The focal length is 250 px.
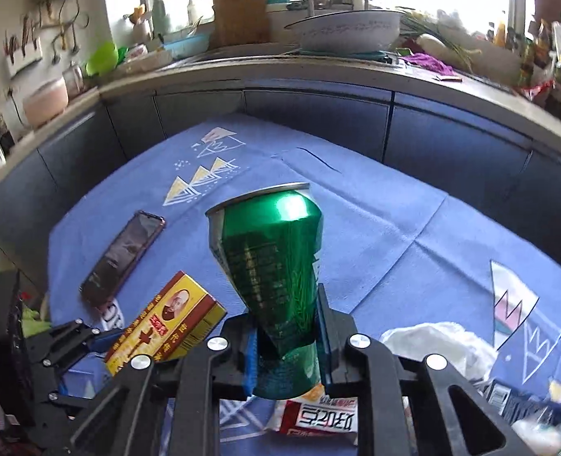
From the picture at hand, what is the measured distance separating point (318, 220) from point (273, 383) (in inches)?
3.00

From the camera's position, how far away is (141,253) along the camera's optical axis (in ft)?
0.999

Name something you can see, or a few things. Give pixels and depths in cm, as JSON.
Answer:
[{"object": "green can", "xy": [274, 265], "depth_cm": 9.1}]

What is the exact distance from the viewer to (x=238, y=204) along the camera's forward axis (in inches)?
3.74

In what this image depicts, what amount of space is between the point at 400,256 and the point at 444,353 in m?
0.124

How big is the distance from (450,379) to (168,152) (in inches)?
22.62

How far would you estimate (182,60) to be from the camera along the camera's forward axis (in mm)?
797

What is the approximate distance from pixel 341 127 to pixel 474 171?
36.5 centimetres

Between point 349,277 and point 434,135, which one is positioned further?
point 434,135

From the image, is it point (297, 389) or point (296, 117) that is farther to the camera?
point (296, 117)

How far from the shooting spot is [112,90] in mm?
736

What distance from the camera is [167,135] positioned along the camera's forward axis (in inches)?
32.05

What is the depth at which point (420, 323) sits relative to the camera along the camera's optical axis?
0.207 metres

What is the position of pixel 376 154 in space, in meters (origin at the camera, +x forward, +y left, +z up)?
(0.586, -0.240, 0.185)

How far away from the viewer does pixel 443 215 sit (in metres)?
0.296

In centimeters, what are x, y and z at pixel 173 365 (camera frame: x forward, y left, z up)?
(7.4, 3.8, -4.8)

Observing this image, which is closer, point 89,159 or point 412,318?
point 412,318

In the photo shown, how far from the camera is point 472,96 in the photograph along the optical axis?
369mm
